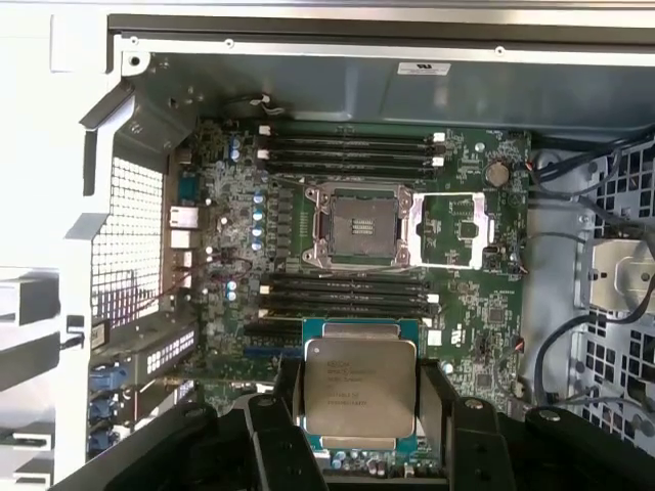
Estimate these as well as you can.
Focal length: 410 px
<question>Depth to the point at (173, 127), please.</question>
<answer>0.285 m.</answer>
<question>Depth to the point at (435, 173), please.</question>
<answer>0.345 m.</answer>
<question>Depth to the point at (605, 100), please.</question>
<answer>0.275 m.</answer>
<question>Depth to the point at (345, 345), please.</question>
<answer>0.158 m.</answer>
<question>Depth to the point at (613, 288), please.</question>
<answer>0.272 m.</answer>
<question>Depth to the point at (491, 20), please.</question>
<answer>0.202 m.</answer>
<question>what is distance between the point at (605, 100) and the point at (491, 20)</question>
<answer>0.131 m.</answer>
